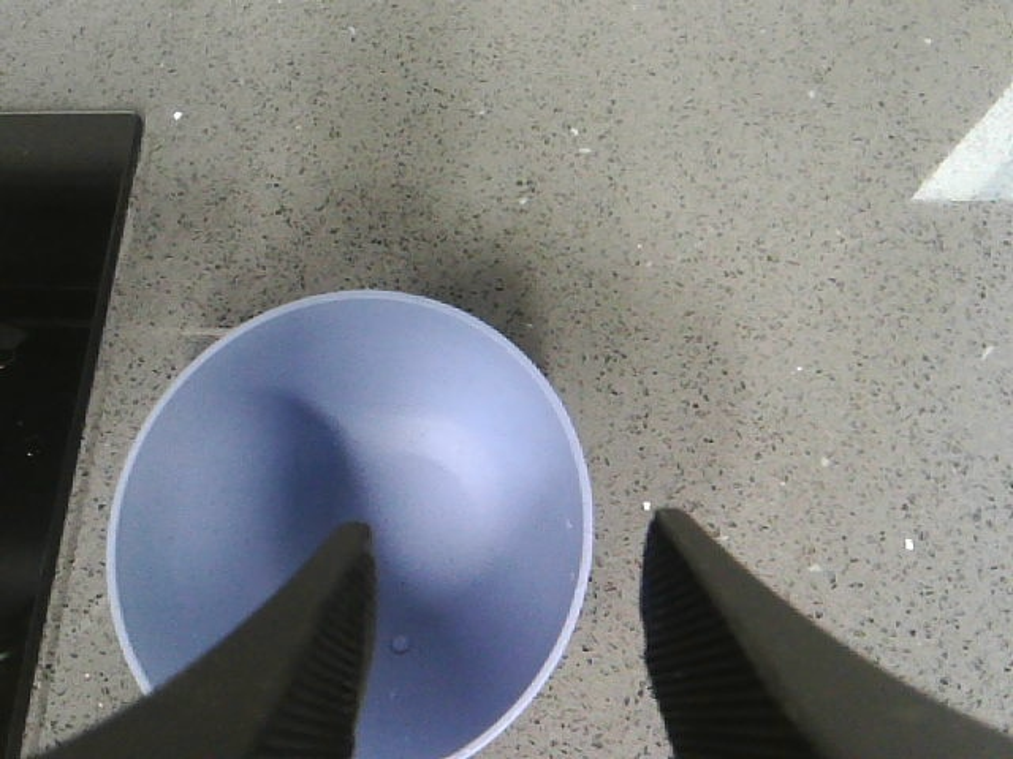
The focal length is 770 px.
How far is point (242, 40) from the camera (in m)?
0.376
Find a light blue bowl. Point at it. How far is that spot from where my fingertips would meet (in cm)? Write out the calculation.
Where the fingertips would meet: at (516, 573), depth ≈ 11.7 cm
Light blue bowl: at (382, 410), depth ≈ 29.7 cm
Ahead = object depth − fingertip depth = 29.7 − 11.7 = 18.0 cm
Right of the fingertips ≈ -5.1 cm
Down from the fingertips ≈ -1.4 cm
Straight-line distance = √(ahead² + right² + down²) = √(18.0² + (-5.1)² + (-1.4)²) = 18.8 cm
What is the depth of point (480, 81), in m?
0.361
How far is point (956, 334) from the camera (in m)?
0.313
